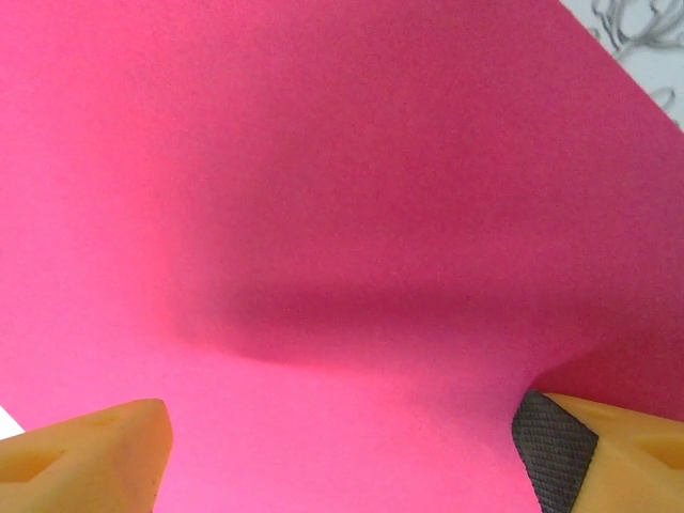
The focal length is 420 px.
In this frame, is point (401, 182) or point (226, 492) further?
point (226, 492)

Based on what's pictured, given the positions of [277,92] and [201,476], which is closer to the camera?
[277,92]

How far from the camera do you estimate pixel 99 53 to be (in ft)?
0.314

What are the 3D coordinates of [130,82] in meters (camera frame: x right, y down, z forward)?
(-0.050, -0.040, 0.096)

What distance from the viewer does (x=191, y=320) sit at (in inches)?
4.27

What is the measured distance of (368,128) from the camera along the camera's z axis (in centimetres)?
8.4

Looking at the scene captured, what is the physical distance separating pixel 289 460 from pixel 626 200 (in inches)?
3.91

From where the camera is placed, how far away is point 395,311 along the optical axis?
93 mm

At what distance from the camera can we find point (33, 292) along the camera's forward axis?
0.399 feet

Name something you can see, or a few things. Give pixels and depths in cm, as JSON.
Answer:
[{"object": "paper", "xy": [342, 192], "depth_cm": 8.9}]

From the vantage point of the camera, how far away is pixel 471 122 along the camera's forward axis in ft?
0.258

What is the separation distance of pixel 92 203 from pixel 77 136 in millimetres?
17

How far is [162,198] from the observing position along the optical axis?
10.1 cm

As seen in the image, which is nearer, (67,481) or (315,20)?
(67,481)

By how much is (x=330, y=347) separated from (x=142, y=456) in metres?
0.044

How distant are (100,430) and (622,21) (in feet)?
0.374

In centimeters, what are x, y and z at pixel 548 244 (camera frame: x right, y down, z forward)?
(4.0, -0.2, 8.1)

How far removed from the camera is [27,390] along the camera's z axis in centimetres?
13.4
